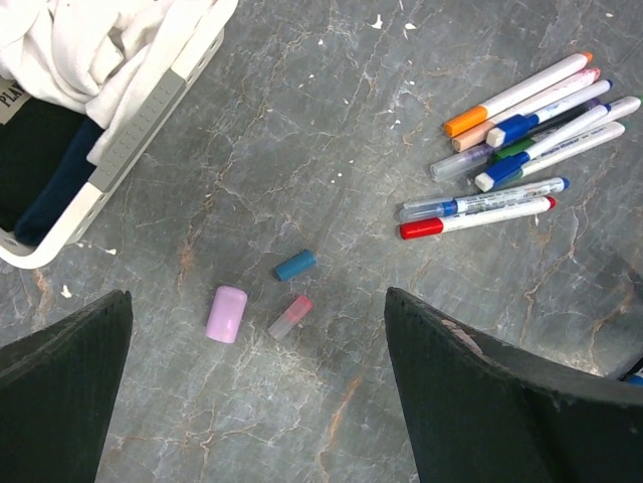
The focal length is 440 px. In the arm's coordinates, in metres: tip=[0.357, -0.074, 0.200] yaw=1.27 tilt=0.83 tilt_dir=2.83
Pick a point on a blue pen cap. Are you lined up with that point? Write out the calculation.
Blue pen cap: at (303, 261)
Where the gripper would land if lowered vertically: (257, 254)
Error right in the image ≈ 0.035 m
Error up in the image ≈ -0.005 m
Image right, in the arm's axes = (cos(yaw), sin(yaw)) = (cos(1.27), sin(1.27)) = (0.296, 0.955)
Image up, in the arm's axes = (-sin(yaw), cos(yaw)) = (-0.955, 0.296)
Move = error right × image right + error up × image up = 0.035 × (0.296, 0.955) + (-0.005) × (-0.955, 0.296) = (0.015, 0.032) m
New position = tip + move = (0.357, -0.074) + (0.015, 0.032) = (0.372, -0.042) m
Length of the move = √(0.015² + 0.032²) = 0.035 m
Lined up (within 0.02 m)? 0.035 ≥ 0.02, so no
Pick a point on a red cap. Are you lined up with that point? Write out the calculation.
Red cap: at (428, 226)
Where the gripper would land if lowered vertically: (257, 254)
Error right in the image ≈ 0.131 m
Error up in the image ≈ 0.021 m
Image right, in the arm's axes = (cos(yaw), sin(yaw)) = (cos(1.27), sin(1.27)) = (0.296, 0.955)
Image up, in the arm's axes = (-sin(yaw), cos(yaw)) = (-0.955, 0.296)
Move = error right × image right + error up × image up = 0.131 × (0.296, 0.955) + 0.021 × (-0.955, 0.296) = (0.019, 0.131) m
New position = tip + move = (0.357, -0.074) + (0.019, 0.131) = (0.376, 0.057) m
Length of the move = √(0.019² + 0.131²) = 0.132 m
Lined up (within 0.02 m)? 0.132 ≥ 0.02, so no
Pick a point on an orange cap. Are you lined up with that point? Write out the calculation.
Orange cap: at (475, 115)
Where the gripper would land if lowered vertically: (257, 254)
Error right in the image ≈ 0.166 m
Error up in the image ≈ 0.105 m
Image right, in the arm's axes = (cos(yaw), sin(yaw)) = (cos(1.27), sin(1.27)) = (0.296, 0.955)
Image up, in the arm's axes = (-sin(yaw), cos(yaw)) = (-0.955, 0.296)
Move = error right × image right + error up × image up = 0.166 × (0.296, 0.955) + 0.105 × (-0.955, 0.296) = (-0.051, 0.190) m
New position = tip + move = (0.357, -0.074) + (-0.051, 0.190) = (0.306, 0.116) m
Length of the move = √((-0.051)² + 0.190²) = 0.197 m
Lined up (within 0.02 m)? 0.197 ≥ 0.02, so no
